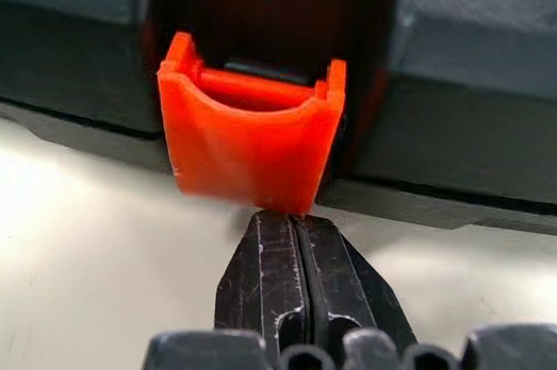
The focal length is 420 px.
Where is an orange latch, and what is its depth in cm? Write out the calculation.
Position in the image: (249, 131)
Edge pixels: (161, 109), (333, 140)
Span in pixels = sqrt((333 - 161)**2 + (140 - 109)**2) = 175 px
Real span ~ 2.7 cm
Depth = focal length * real span / span in pixels = 420 * 2.7 / 175 = 6.5 cm
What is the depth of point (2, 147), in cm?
11.7
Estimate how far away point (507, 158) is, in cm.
6.6
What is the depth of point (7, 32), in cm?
6.4
